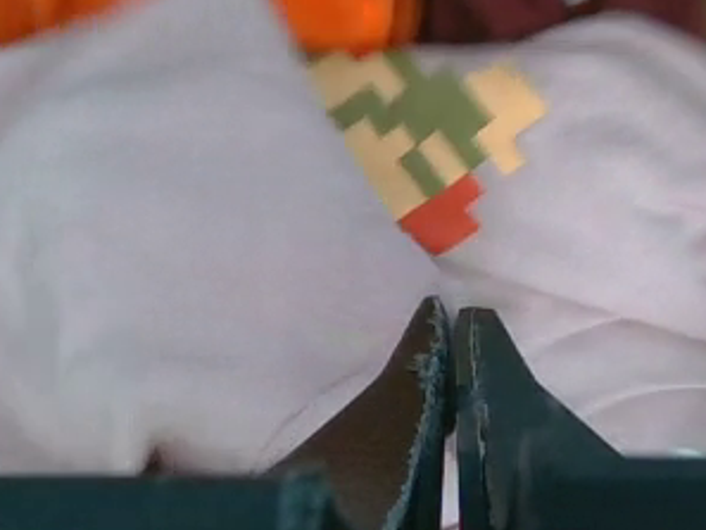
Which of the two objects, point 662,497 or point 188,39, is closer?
point 662,497

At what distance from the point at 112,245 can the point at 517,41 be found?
0.13 meters

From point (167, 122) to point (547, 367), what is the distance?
0.12 metres

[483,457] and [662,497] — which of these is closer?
[662,497]

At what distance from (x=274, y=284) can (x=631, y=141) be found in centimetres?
10.9

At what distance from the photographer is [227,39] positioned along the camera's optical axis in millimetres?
252

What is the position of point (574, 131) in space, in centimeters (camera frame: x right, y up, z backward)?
(6.3, 3.8, -26.0)

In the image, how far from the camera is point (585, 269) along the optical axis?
10.23 inches

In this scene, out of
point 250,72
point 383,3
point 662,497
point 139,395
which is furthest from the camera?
point 383,3

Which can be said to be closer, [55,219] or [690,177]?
[55,219]

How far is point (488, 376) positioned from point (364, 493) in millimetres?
35

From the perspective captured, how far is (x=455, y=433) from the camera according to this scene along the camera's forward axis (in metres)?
0.10

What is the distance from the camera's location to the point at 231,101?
0.25 metres

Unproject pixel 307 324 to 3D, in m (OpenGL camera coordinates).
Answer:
(-0.010, -0.014, -0.236)

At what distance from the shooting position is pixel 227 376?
0.760ft

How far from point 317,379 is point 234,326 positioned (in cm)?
2.4

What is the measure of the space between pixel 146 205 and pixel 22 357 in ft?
0.15

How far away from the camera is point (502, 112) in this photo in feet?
0.86

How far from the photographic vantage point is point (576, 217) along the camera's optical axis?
0.850 feet

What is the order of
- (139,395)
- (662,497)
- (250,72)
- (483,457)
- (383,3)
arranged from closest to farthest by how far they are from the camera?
1. (662,497)
2. (483,457)
3. (139,395)
4. (250,72)
5. (383,3)

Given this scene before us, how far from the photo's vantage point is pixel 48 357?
0.765ft

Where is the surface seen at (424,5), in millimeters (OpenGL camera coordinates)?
(21, 78, -275)

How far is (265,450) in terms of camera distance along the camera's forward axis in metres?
0.23
